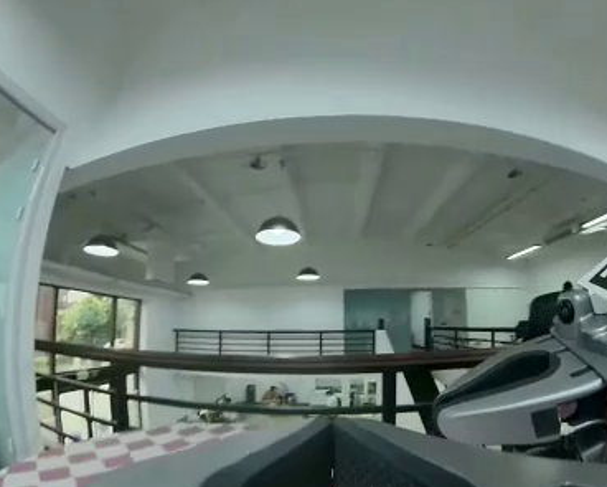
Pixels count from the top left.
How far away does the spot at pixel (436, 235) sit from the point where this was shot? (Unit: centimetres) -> 589.0
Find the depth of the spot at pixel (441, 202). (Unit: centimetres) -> 440.2
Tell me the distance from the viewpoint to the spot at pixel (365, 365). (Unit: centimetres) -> 92.0
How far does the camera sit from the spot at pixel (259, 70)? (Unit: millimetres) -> 1445
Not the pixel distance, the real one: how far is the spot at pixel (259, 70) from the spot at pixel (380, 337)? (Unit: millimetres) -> 6073
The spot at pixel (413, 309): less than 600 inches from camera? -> Yes
